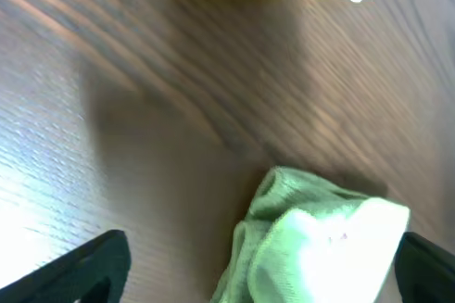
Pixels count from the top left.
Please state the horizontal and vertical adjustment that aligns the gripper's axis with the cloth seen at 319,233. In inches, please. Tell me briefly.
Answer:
Move 1.7 in to the right and 3.0 in down.
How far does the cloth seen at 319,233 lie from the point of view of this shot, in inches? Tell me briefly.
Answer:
Maybe 8.2 in.
